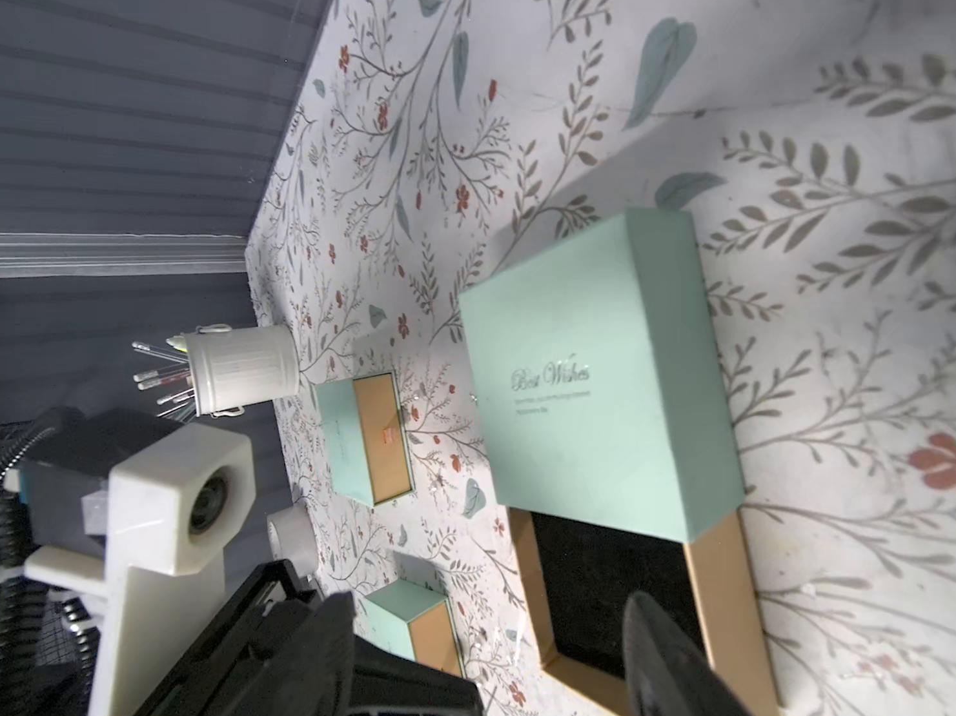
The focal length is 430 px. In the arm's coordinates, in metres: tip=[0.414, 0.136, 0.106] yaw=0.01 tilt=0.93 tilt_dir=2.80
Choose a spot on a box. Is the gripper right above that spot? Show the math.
Box: at (603, 409)
Spot straight below the gripper: (654, 524)
Offset right in the picture ≈ -0.021 m
Offset up in the picture ≈ 0.029 m
Picture right, in the arm's axes = (cos(yaw), sin(yaw)) = (cos(0.01), sin(0.01)) = (1.000, 0.010)
Picture up, in the arm's axes = (-sin(yaw), cos(yaw)) = (-0.010, 1.000)
Move = offset right · picture right + offset up · picture up = -0.021 · (1.000, 0.010) + 0.029 · (-0.010, 1.000) = (-0.021, 0.029) m
Target = tip + move = (0.414, 0.136) + (-0.021, 0.029) = (0.393, 0.165) m
Distance to move = √((-0.021)² + 0.029²) = 0.036 m
Lined up (within 0.02 m)? 0.036 ≥ 0.02, so no
